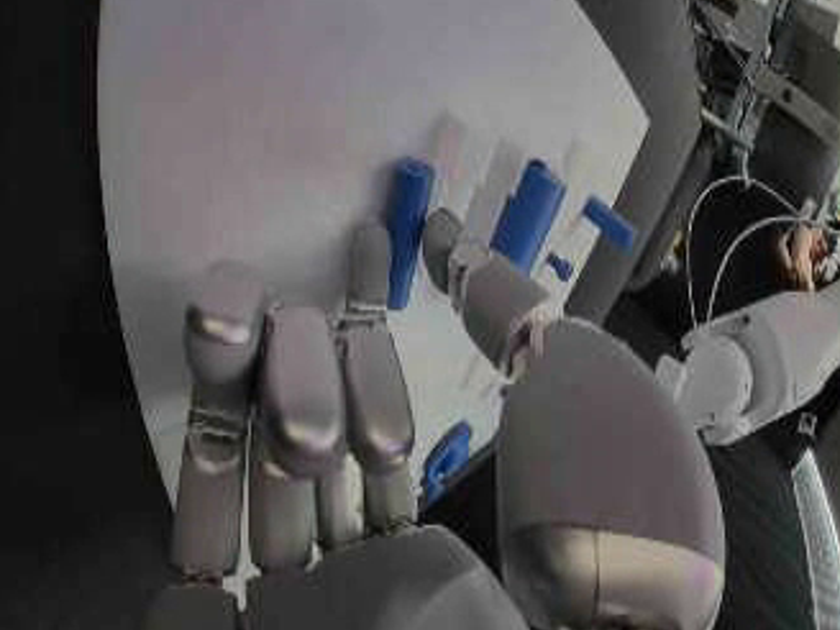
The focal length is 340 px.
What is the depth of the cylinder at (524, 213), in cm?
16.0
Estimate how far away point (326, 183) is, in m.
0.108
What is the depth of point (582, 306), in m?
0.443
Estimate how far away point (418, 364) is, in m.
0.213
